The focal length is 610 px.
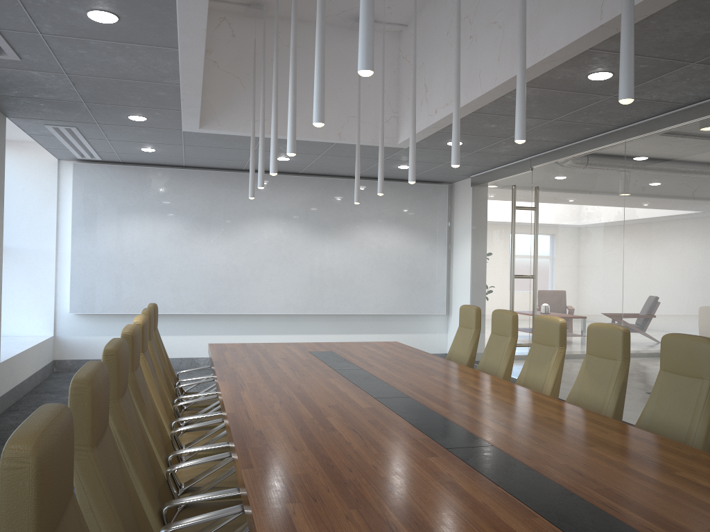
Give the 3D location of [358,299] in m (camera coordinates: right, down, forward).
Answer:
(0.06, 0.62, 11.26)

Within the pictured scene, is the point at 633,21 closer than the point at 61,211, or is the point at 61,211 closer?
the point at 633,21

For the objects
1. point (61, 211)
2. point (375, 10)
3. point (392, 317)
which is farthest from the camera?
point (392, 317)

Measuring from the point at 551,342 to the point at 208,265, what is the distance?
6.73 m

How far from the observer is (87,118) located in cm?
726

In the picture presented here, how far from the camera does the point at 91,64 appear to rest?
530cm

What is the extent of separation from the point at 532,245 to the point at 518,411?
5.46 metres

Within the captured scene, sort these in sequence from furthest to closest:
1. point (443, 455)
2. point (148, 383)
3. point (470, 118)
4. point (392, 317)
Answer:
1. point (392, 317)
2. point (470, 118)
3. point (148, 383)
4. point (443, 455)

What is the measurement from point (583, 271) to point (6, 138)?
8859 mm

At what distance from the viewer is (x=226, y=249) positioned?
1064cm

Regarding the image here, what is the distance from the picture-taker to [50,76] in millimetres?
5653

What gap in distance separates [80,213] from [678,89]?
342 inches

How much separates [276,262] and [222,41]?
13.8 feet

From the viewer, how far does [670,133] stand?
6.47 meters

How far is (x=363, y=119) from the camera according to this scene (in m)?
8.18

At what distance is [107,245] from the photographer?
1014 cm

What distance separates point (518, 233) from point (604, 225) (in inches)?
78.4

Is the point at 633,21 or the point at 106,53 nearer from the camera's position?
the point at 633,21

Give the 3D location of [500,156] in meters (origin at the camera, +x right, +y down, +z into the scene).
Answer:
(2.14, -1.62, 9.05)

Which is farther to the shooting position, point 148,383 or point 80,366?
point 80,366

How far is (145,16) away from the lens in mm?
4246

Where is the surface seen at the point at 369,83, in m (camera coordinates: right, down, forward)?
(0.19, -2.44, 8.20)

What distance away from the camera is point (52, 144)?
885cm
